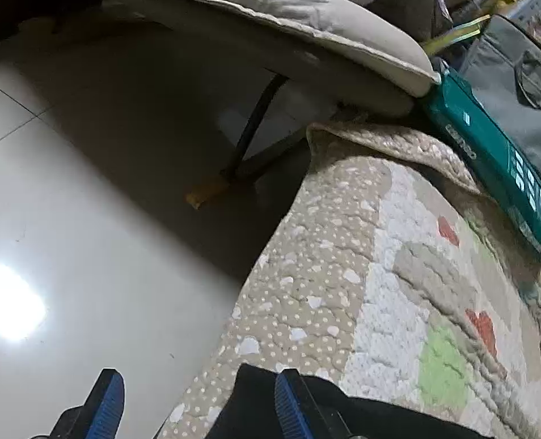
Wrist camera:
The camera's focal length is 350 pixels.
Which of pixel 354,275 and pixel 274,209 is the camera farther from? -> Pixel 274,209
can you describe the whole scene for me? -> a bumpy, quilted-looking cover in beige with coloured patches fills the right side, with a teal object and a padded grey seat or cushion near the top. on the left is a shiny pale tiled floor with a bright reflection. two dark blue gripper fingers poke in at the bottom, next to some black material.
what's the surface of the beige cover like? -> it's bumpy and quilted-looking, with lots of small pale spots.
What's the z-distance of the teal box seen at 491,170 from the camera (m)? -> 0.421 m
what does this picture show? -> it's a close view from a gripper of a patchwork-style cover beside a glossy tiled floor, with a padded grey piece of furniture behind it.
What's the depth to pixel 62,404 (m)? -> 0.359 m
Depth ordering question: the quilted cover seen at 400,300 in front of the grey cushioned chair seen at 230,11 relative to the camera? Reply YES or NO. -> YES
